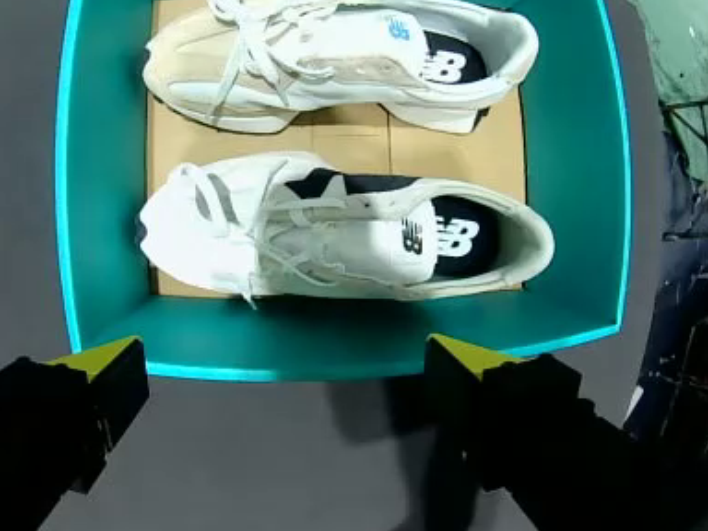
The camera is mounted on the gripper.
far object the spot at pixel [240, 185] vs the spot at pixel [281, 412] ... The spot at pixel [281, 412]
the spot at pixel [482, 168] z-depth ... 344 millimeters
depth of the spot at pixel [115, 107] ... 213 millimeters
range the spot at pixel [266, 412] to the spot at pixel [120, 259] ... 203 millimeters
